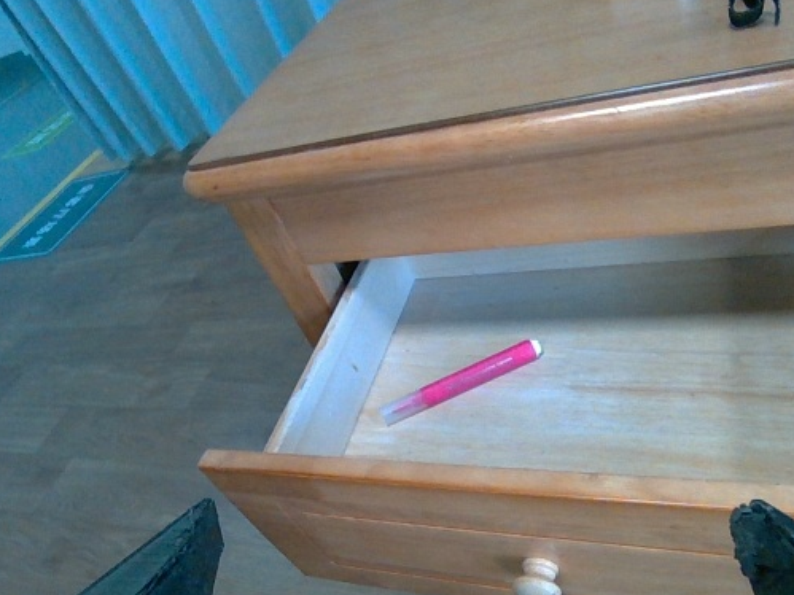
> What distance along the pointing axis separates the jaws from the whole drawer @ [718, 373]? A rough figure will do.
29 centimeters
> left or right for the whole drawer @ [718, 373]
right
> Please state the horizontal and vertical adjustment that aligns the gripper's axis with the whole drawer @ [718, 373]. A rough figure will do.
19 centimeters to the right, 14 centimeters down
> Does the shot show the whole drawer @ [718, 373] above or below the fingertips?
above
